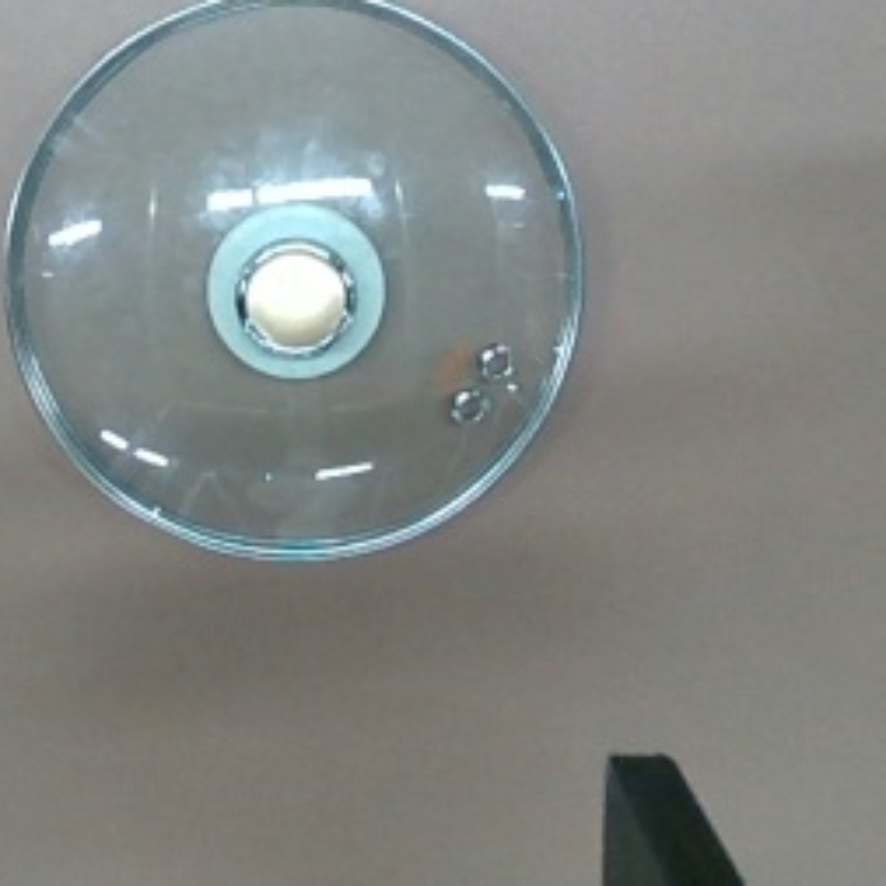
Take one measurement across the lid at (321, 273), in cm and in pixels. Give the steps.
Physical size ≈ 23.8 cm
Opposite edges: (8, 273), (579, 273)
Size in the image = 579 - 8 = 571 px
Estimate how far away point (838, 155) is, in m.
0.56
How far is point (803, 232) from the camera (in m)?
0.57
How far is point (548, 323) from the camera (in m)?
0.57
